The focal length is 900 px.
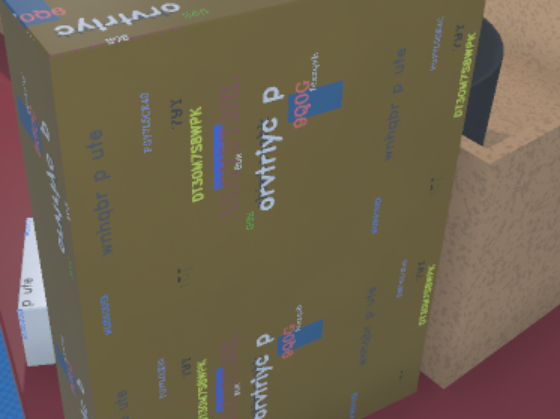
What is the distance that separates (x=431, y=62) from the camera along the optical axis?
40.3 cm

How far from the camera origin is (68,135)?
324 millimetres

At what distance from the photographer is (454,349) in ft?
1.78

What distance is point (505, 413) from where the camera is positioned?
54.8 cm

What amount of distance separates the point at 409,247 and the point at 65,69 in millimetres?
226

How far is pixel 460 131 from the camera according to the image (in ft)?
1.45

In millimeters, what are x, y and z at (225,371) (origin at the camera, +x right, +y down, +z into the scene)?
(-26, 79, 447)

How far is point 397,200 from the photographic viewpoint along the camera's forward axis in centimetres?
44.5

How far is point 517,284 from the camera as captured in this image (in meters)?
0.56

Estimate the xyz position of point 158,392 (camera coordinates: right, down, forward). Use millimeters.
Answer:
(-57, 86, 429)

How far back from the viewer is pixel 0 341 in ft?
5.13

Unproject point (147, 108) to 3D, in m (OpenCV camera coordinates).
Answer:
(-0.049, -0.037, 0.335)

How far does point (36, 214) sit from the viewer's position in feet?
1.30
